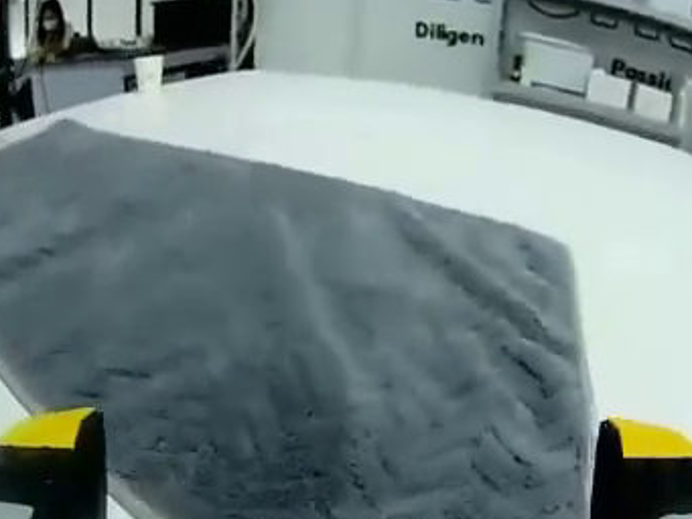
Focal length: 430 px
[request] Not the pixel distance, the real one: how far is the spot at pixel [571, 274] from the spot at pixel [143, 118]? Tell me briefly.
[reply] Looks like 686mm.
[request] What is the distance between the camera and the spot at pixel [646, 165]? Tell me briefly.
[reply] Maybe 659mm.
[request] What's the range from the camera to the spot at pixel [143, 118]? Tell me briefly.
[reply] It's roughly 658mm from the lens.
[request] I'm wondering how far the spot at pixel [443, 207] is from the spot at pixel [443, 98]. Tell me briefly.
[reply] Around 735mm.
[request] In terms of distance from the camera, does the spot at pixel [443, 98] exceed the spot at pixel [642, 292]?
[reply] yep
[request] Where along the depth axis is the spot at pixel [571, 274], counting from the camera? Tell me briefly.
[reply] It's about 296mm away.
